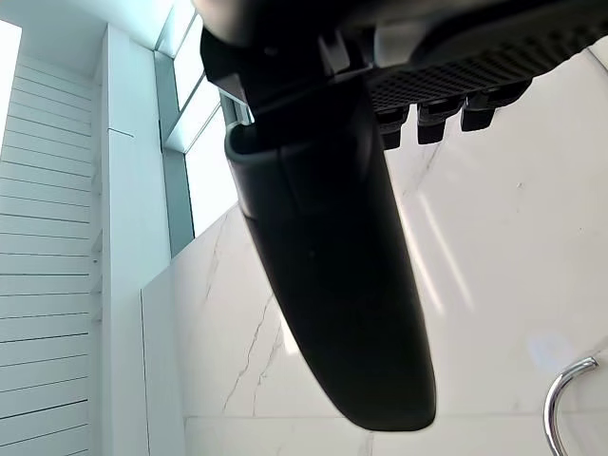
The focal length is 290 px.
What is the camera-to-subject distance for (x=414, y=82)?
62mm

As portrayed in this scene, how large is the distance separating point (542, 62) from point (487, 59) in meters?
0.013

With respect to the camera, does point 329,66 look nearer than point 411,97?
Yes

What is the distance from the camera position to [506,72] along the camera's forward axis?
0.190 feet

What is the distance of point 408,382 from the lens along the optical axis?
6.2 centimetres

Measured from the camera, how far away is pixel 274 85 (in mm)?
45

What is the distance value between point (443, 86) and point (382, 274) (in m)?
0.046

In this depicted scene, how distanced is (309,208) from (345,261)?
0.012m

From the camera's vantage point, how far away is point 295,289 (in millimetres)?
55

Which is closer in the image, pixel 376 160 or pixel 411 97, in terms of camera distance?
pixel 376 160

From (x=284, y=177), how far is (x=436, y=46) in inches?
1.31

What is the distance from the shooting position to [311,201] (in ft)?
0.159

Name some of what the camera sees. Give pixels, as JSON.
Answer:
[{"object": "wall", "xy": [494, 286]}]

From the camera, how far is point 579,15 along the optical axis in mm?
44

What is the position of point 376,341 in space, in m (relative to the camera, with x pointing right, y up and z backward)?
(0.013, -0.022, -0.058)

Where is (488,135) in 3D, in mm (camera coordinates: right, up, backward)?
(252, 136, -405)

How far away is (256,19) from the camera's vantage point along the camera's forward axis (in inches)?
1.64
